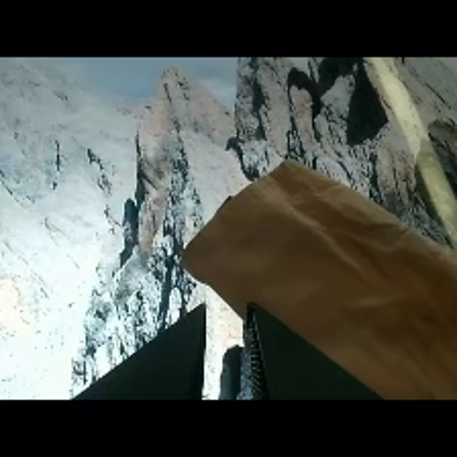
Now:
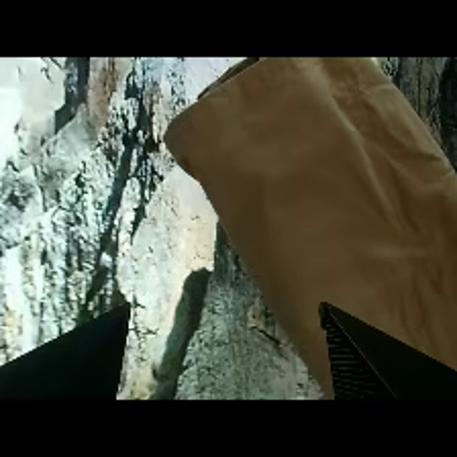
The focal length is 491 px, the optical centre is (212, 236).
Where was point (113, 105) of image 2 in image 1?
[155, 242]
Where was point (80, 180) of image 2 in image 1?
[139, 295]
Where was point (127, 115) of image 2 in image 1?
[166, 247]
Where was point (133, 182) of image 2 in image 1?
[175, 291]
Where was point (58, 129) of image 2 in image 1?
[122, 265]
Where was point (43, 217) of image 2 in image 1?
[118, 323]
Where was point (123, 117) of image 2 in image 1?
[163, 248]
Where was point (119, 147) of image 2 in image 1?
[163, 269]
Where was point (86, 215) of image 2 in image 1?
[146, 317]
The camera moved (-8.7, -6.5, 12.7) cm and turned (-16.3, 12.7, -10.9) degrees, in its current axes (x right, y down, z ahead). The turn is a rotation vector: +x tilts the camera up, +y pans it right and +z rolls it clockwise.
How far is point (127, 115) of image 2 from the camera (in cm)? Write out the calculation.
Match in image 1: (166, 247)
Lens distortion: small
Without the rotation = (166, 247) rotated by (16.3, -12.7, 10.9) degrees = (61, 81)
Disparity in x = 61 - 127 = -66 px
Pixels from centre = 61 - 212 = -151 px
Depth = (focal length * move right - pixels from centre * move ahead) / disparity = (491 * (-8.7) - (-151) * 12.7) / (-66) = (-4271.7 - (-1917.7)) / (-66) = -2354 / (-66) = 35.7 cm
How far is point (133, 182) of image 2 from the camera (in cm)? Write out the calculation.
Match in image 1: (175, 291)
Lens distortion: small
Without the rotation = (175, 291) rotated by (16.3, -12.7, 10.9) degrees = (64, 130)
Disparity in x = 64 - 133 = -69 px
Pixels from centre = 64 - 212 = -148 px
Depth = (focal length * move right - pixels from centre * move ahead) / disparity = (491 * (-8.7) - (-148) * 12.7) / (-69) = (-4271.7 - (-1879.6)) / (-69) = -2392.1 / (-69) = 34.7 cm
